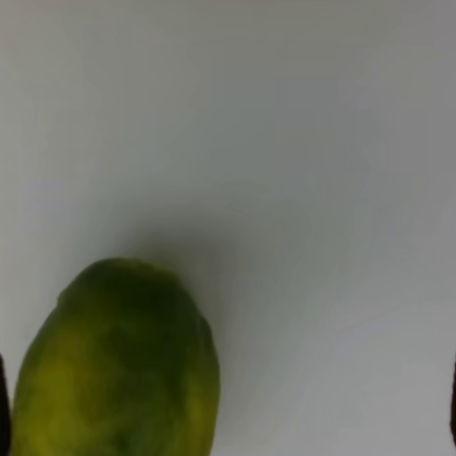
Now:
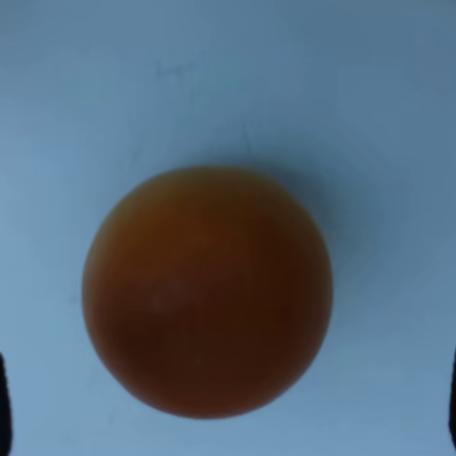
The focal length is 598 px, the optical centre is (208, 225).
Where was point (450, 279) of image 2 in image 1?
out of view
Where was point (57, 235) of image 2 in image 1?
out of view
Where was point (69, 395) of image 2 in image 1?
out of view
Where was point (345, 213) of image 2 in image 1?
out of view
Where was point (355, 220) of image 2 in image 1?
out of view
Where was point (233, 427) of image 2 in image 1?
out of view
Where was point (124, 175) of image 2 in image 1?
out of view
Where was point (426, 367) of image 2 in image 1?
out of view
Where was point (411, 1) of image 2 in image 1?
out of view
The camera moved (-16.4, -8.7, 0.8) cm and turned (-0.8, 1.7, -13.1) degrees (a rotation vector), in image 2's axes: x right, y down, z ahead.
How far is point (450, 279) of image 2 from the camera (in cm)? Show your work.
Match in image 1: out of view, so can't triangulate
Estimated depth ≈ 19.4 cm
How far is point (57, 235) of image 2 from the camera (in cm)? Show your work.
Match in image 1: out of view, so can't triangulate
Estimated depth ≈ 19.2 cm
